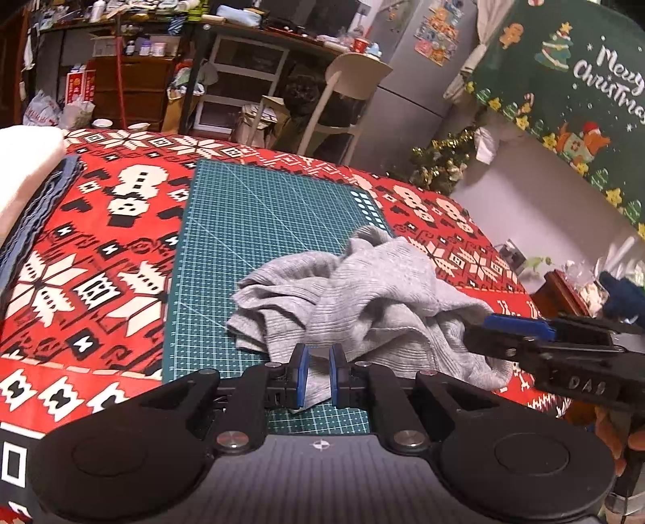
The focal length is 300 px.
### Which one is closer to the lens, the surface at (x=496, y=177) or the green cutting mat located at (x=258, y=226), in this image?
the green cutting mat located at (x=258, y=226)

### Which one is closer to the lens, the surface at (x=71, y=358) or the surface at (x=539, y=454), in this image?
the surface at (x=539, y=454)

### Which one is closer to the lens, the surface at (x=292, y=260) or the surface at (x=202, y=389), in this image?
the surface at (x=202, y=389)

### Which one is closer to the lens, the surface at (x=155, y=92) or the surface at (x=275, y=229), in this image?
the surface at (x=275, y=229)

